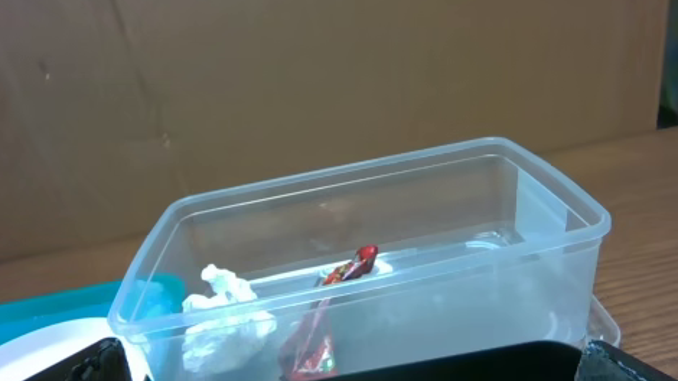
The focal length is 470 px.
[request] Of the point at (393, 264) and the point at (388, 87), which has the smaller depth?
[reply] The point at (393, 264).
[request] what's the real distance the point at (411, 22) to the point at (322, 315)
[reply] 40.5 cm.
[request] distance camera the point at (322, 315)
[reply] 27.5 cm.
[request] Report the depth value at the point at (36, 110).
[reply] 55.6 cm.
